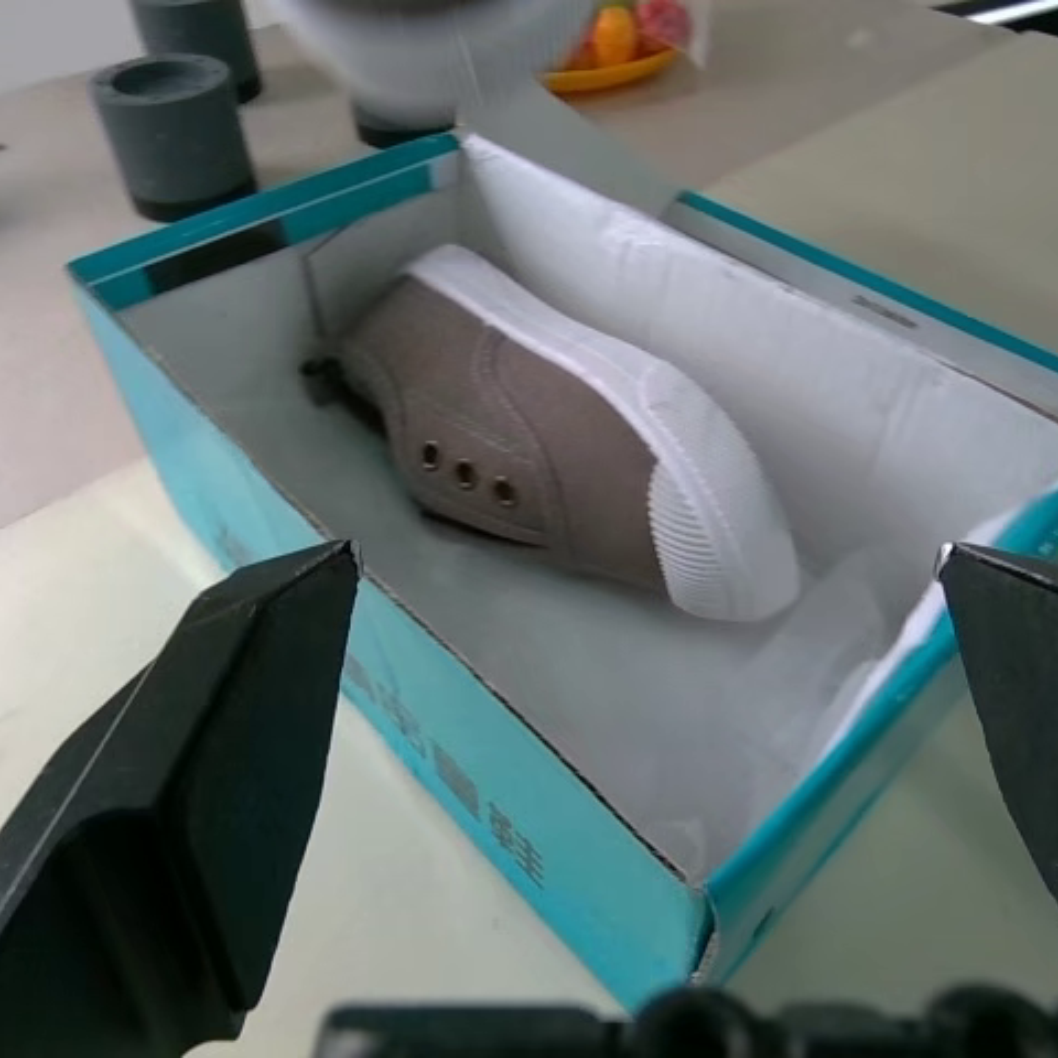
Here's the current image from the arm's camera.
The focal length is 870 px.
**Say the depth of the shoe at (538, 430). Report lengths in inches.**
Approximately 7.8 inches.

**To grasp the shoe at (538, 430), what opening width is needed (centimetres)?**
Approximately 5.2 centimetres.

